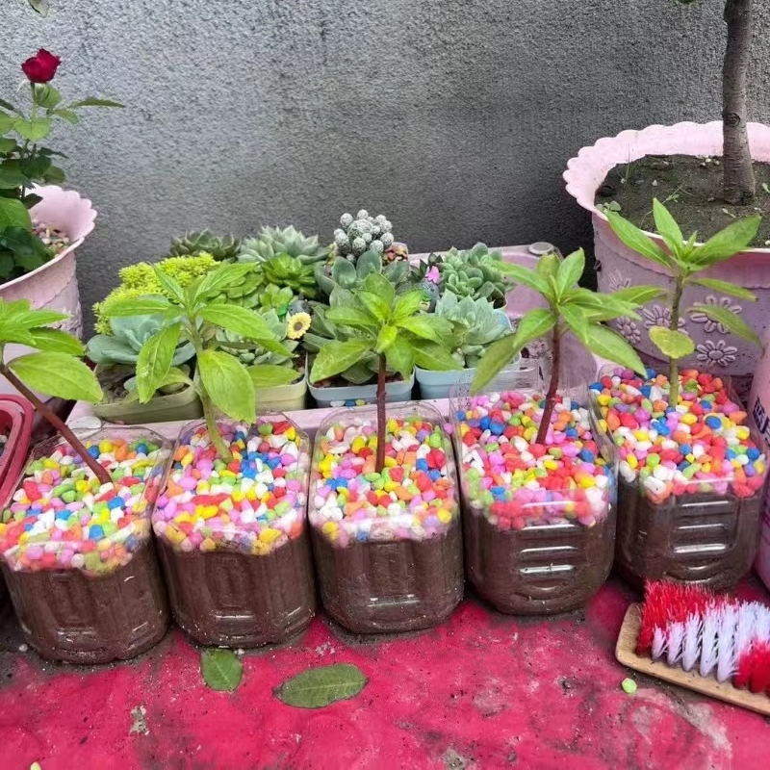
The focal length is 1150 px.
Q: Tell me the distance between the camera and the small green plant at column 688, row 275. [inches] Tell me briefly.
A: Roughly 32.5 in.
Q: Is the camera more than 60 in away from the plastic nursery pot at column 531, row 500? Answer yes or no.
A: No.
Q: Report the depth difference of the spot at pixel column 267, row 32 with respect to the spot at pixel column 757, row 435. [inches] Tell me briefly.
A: My estimate is 8.9 in.
